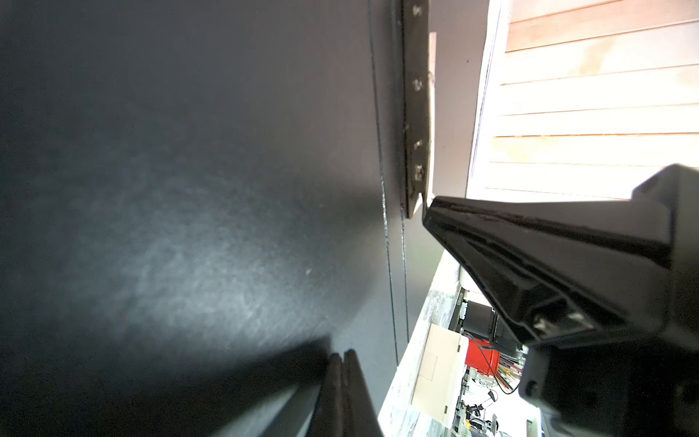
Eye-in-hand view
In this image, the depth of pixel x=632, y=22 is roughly 49.5 cm.
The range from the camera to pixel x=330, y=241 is 8.3 cm.
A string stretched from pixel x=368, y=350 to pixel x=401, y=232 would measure 6.2 cm.
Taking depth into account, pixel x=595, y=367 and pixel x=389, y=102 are 13.1 cm apart.
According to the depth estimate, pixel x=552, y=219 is 9.8 cm from the camera.
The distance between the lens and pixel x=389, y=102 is 9.9 cm.
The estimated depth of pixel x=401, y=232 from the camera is 14.1 cm.
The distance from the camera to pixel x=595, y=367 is 9.9 cm.
